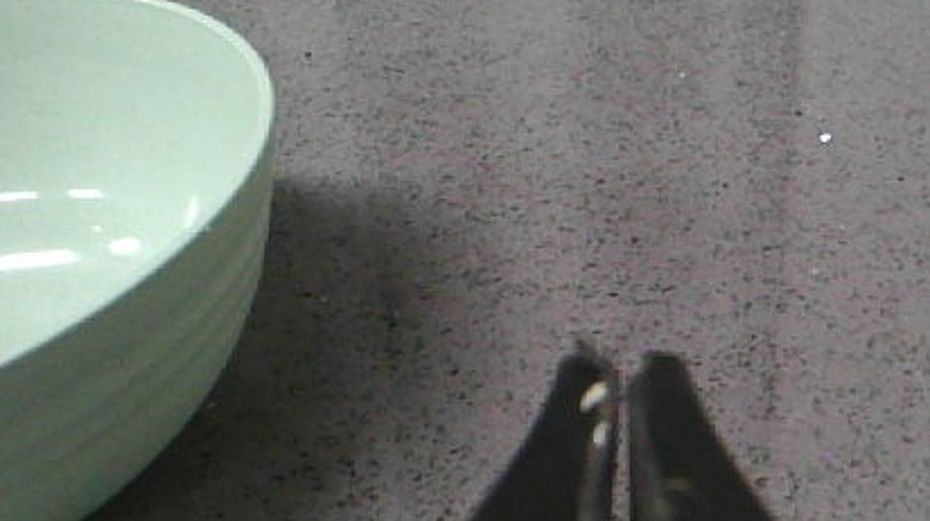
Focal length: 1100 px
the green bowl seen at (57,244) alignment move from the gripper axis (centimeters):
left by 18.3, then down by 9.1
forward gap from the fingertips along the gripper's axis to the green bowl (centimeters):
23.0
